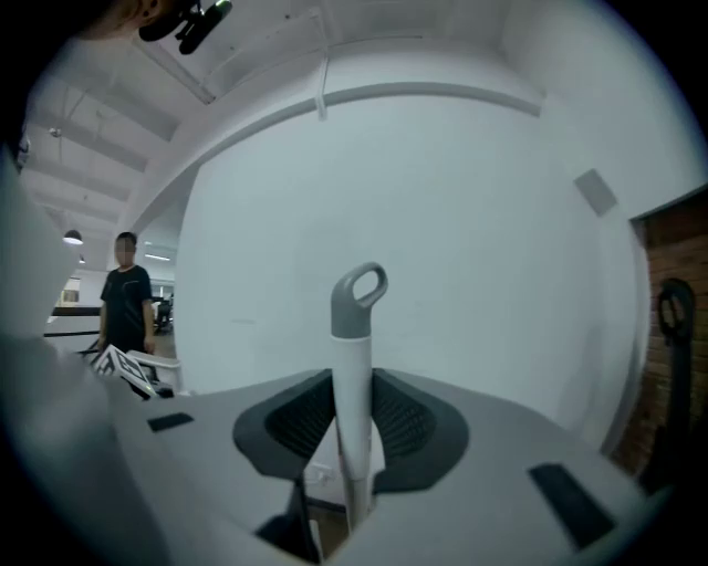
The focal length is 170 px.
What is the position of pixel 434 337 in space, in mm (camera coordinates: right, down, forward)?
(230, 157, 447)

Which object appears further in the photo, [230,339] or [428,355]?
[230,339]

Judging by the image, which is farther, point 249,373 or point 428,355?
point 249,373

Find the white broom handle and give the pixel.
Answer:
(354, 386)

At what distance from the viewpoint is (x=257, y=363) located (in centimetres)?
55.1

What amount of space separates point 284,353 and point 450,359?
53.9cm

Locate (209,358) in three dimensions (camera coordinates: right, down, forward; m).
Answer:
(-0.700, 0.361, 0.612)

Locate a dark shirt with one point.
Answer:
[127, 292]

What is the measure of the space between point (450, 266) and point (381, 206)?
0.282 m

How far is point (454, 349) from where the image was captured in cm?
43.2

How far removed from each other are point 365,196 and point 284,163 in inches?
15.62

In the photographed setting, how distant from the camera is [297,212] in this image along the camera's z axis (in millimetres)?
550

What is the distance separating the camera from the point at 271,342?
0.545 meters

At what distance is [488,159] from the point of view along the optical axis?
423 mm

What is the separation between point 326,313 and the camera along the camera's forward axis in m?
0.514

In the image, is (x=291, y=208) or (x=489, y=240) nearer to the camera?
(x=489, y=240)

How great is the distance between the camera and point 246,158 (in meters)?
0.616

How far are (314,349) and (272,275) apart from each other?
11.63 inches

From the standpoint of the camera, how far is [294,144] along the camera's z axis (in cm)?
57.1
